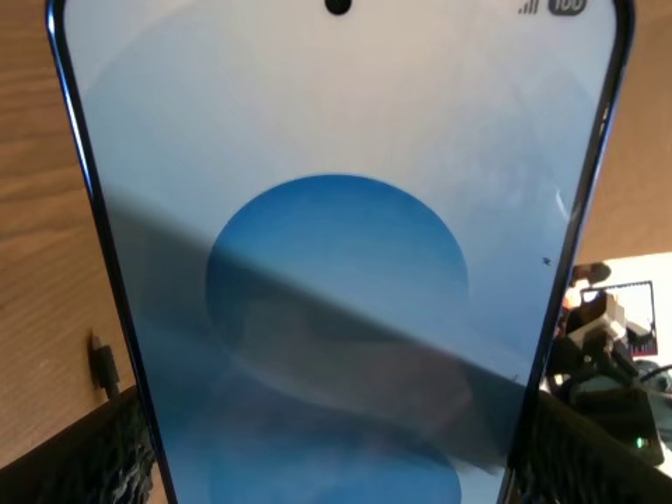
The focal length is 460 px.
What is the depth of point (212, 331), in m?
0.09
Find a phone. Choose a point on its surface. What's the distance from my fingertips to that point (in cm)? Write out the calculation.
Where the fingertips would meet: pixel (337, 413), depth ≈ 9.5 cm
Phone: pixel (340, 147), depth ≈ 7.3 cm
Ahead = object depth - fingertip depth = 7.3 - 9.5 = -2.2 cm
Right of the fingertips ≈ 0.1 cm
Down from the fingertips ≈ -5.1 cm
Total distance = sqrt(ahead^2 + right^2 + down^2) = sqrt((-2.2)^2 + 0.1^2 + (-5.1)^2) = 5.6 cm
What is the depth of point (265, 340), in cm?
8.7
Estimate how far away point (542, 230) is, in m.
0.08
